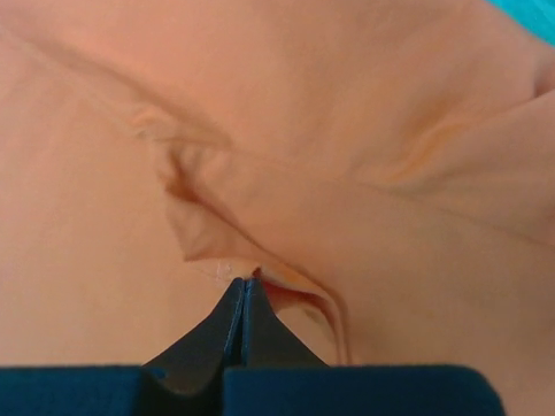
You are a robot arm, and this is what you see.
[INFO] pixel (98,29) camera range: 7.2in
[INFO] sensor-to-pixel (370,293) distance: 6.6in
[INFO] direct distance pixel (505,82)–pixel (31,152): 7.8in
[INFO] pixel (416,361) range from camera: 6.5in
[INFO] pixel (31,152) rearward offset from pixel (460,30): 2.8in
